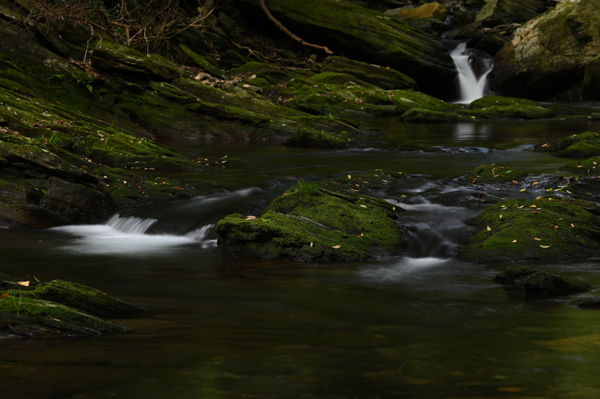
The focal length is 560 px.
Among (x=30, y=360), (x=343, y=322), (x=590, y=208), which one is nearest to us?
(x=30, y=360)

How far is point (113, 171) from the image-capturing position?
9727 millimetres

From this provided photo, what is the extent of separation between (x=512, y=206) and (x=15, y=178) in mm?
7265

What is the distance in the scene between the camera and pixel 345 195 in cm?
796

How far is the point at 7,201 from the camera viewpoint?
321 inches

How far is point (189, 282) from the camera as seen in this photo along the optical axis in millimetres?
5680

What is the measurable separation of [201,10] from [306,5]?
6334mm

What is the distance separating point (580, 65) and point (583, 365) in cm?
2767

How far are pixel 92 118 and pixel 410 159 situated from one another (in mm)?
8033

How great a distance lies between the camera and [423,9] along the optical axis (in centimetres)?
3969

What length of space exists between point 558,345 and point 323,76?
79.4 feet

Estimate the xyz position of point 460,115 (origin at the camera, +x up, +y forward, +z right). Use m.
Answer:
(3.49, 23.02, 6.66)

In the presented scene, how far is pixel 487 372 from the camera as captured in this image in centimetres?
343

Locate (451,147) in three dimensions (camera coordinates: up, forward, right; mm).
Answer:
(1368, 14742, 4017)

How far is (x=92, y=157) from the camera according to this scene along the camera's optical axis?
37.0ft

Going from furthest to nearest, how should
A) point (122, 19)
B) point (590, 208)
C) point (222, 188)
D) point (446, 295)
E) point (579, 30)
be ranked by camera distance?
point (579, 30) > point (122, 19) > point (222, 188) > point (590, 208) > point (446, 295)

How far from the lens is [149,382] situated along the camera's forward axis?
3.20 m

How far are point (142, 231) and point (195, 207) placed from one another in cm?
102

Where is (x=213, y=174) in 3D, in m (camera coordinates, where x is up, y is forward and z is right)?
(0.49, 11.16, -1.74)

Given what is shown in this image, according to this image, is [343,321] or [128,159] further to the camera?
[128,159]

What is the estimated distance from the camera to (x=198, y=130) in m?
17.5

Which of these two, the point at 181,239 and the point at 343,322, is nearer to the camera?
the point at 343,322

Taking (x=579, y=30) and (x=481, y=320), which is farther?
(x=579, y=30)
